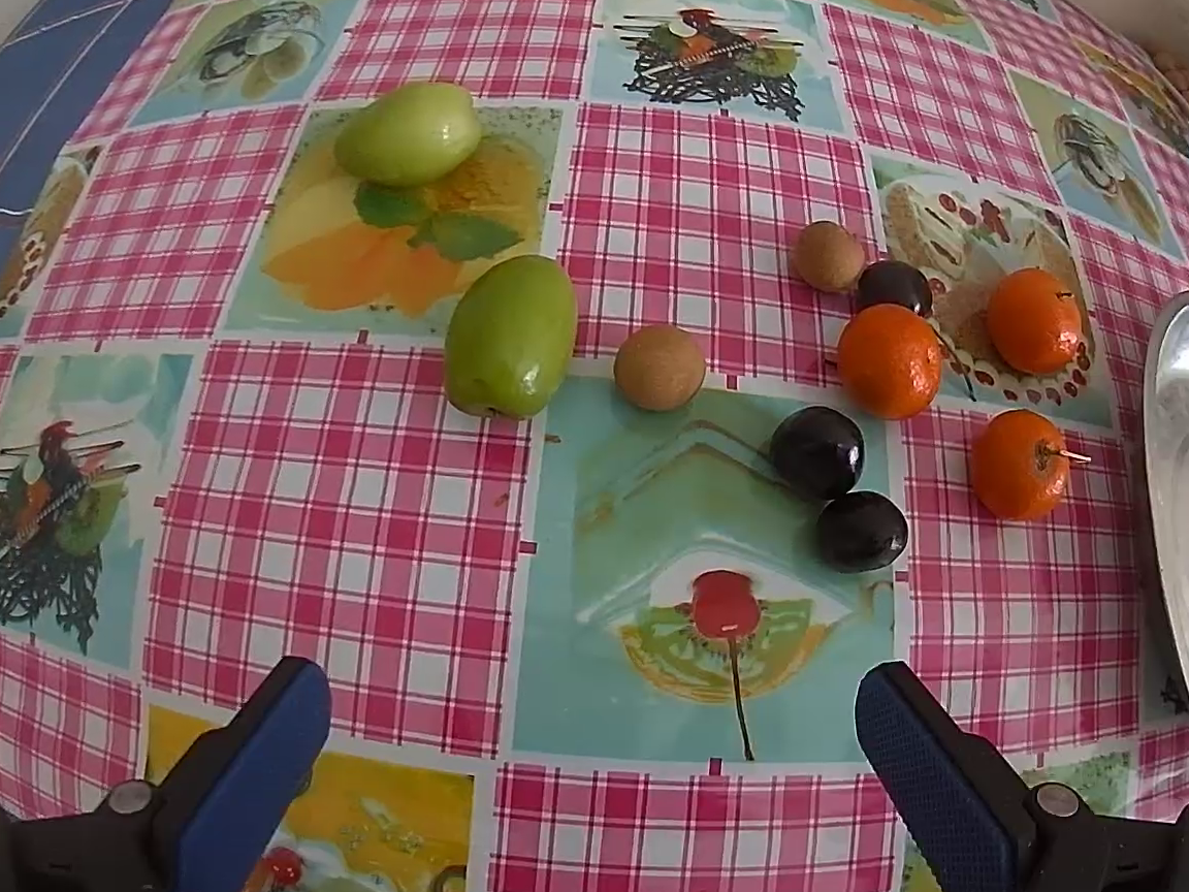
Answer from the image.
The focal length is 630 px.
Question: width check, the green mango at (511, 333) vs 0.6 in: is it wider
Answer: Yes.

Question: Please tell me the depth of the green mango at (511, 333) as seen from the camera. Answer in inches.
Answer: ~6.5 in.

